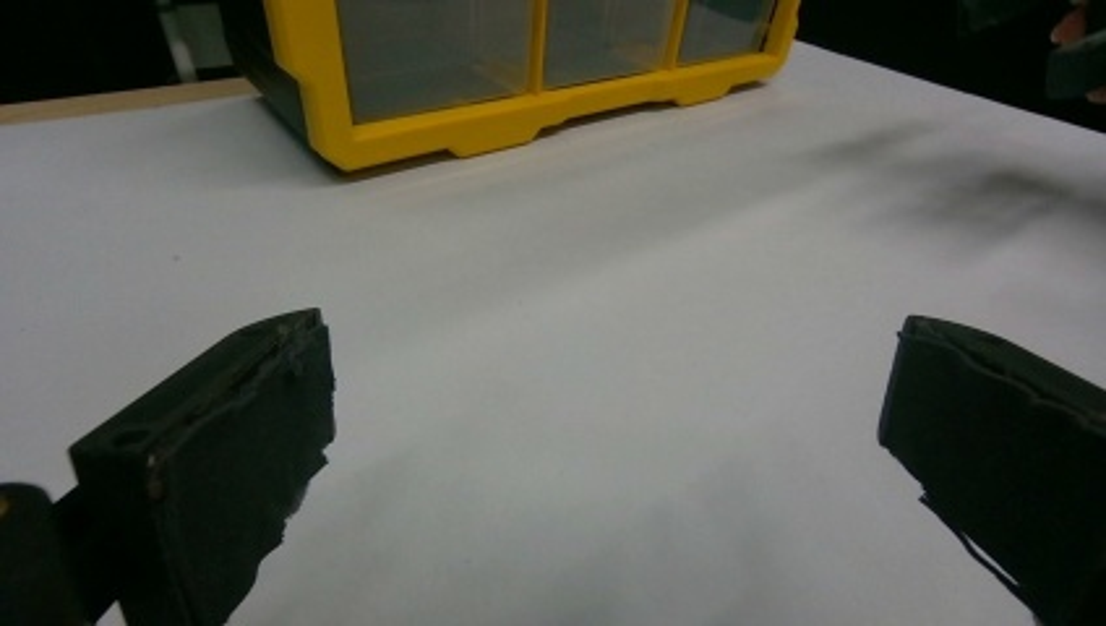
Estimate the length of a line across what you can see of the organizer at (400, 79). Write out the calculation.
True size ≈ 34.2 cm
Opposite edges: (256, 84), (739, 84)
Size in the image = 739 − 256 = 483 px
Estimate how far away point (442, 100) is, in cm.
31.1
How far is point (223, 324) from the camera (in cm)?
20.5
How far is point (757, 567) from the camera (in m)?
0.15
